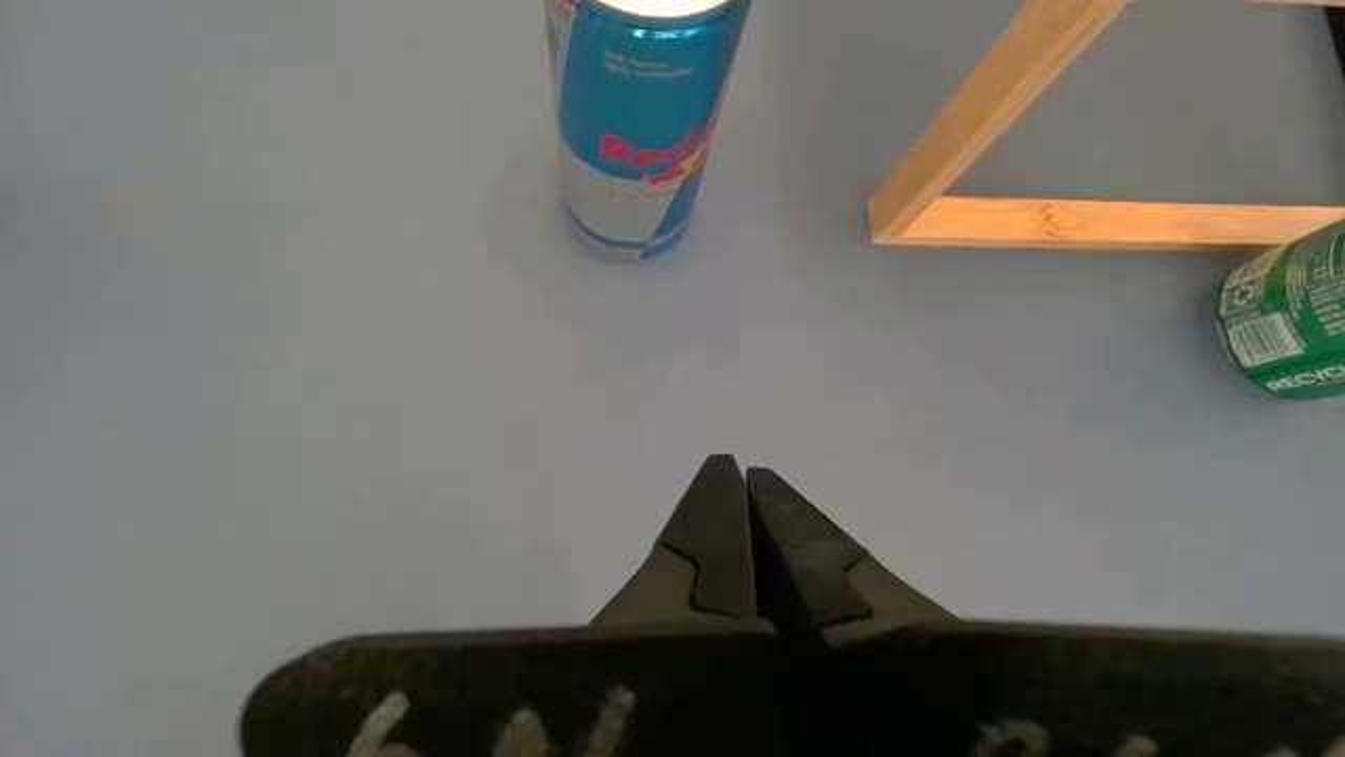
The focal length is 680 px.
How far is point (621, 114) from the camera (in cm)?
18.2
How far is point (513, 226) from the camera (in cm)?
27.3
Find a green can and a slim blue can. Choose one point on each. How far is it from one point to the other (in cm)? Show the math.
Green can: at (1283, 297), depth ~ 26.7 cm
Slim blue can: at (642, 51), depth ~ 16.0 cm
Offset in the image plane ~ 25.2 cm
Depth offset = 26.7 - 16.0 = 10.7 cm
Straight-line distance = sqrt(offset in the image plane**2 + depth offset**2) = sqrt(25.2**2 + 10.7**2) = 27.4 cm
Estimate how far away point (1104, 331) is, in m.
0.295
